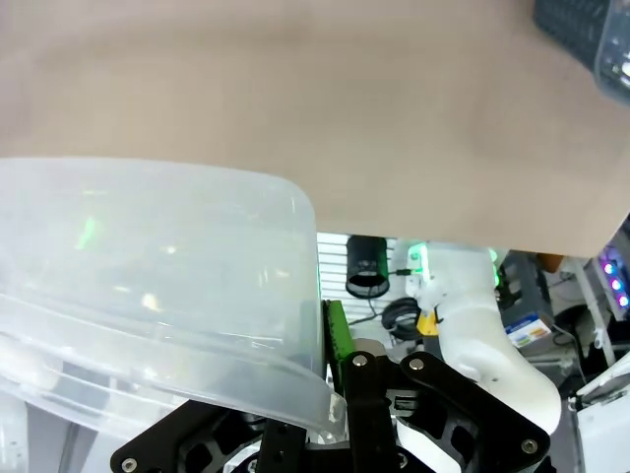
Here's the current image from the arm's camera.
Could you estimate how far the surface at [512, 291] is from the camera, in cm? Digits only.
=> 155.2
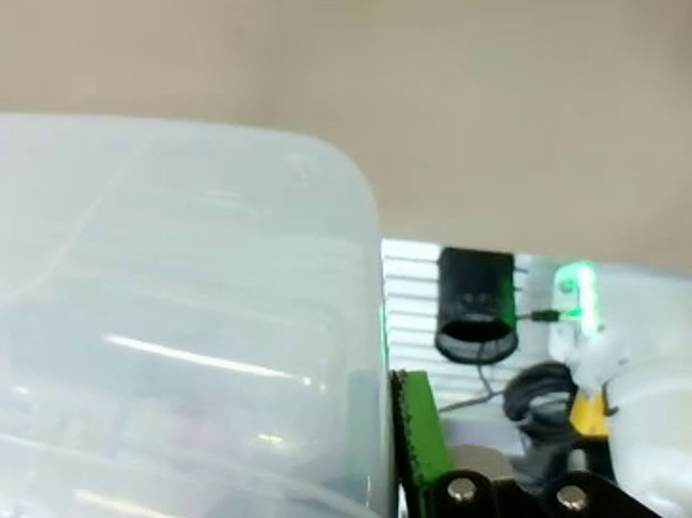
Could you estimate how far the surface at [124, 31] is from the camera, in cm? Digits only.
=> 37.3
